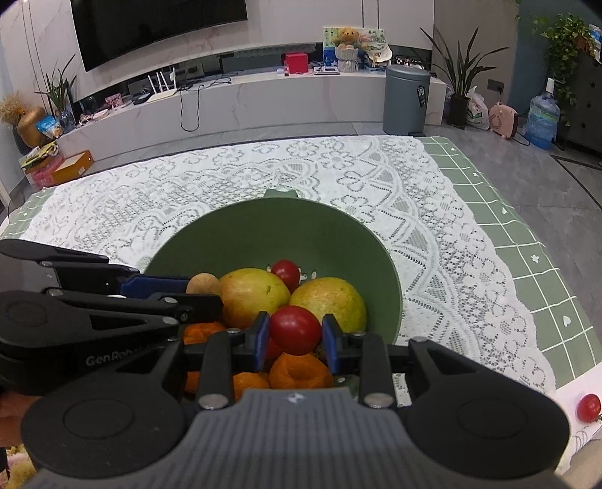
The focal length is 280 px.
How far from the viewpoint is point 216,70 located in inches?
61.96

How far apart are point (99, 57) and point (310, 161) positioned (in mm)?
1987

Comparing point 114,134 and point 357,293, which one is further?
point 114,134

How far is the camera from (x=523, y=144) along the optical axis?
146.2 cm

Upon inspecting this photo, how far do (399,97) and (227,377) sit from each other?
158.9cm

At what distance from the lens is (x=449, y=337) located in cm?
23.1

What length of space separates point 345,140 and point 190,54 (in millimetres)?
1625

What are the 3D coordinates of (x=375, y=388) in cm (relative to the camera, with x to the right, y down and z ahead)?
(2.0, 3.4, 6.2)

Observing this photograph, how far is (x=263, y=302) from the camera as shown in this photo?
0.706ft

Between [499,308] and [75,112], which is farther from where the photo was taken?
[75,112]

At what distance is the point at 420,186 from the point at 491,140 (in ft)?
5.47

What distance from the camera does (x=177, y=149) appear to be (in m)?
1.56

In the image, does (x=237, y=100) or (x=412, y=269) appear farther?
(x=237, y=100)

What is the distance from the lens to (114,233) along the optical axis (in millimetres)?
380

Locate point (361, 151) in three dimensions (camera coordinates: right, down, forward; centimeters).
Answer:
(11.9, -18.6, 48.2)

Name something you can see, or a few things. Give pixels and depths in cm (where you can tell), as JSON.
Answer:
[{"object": "loose red tomato", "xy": [589, 406]}, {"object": "yellow-green fruit", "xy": [254, 295], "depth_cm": 21.7}, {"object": "tan fruit", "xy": [203, 284], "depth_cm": 18.4}, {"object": "orange", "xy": [299, 371], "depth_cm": 17.7}, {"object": "green bowl", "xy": [263, 233], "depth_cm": 27.2}]

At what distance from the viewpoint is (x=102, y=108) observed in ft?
5.18

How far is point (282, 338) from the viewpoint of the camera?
13.6cm
